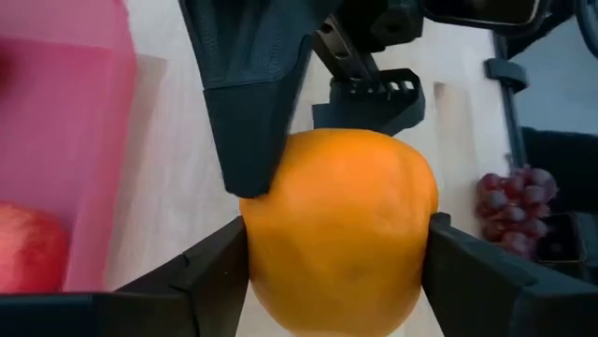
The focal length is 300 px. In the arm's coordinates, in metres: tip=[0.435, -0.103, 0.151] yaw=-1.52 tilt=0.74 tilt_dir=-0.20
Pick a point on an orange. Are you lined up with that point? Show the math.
Orange: pixel (342, 230)
Spot straight below the gripper: (329, 224)
Error right in the image ≈ -0.004 m
Error up in the image ≈ -0.006 m
Image right, in the arm's axes = (cos(yaw), sin(yaw)) = (cos(-1.52), sin(-1.52)) = (0.051, -0.999)
Image up, in the arm's axes = (-sin(yaw), cos(yaw)) = (0.999, 0.051)
Move = error right * image right + error up * image up = -0.004 * (0.051, -0.999) + (-0.006) * (0.999, 0.051) = (-0.006, 0.004) m
New position = tip + move = (0.435, -0.103) + (-0.006, 0.004) = (0.429, -0.099) m
Distance to move = sqrt((-0.006)^2 + 0.004^2) = 0.007 m
Lined up (within 0.02 m)? 0.007 < 0.02, so yes
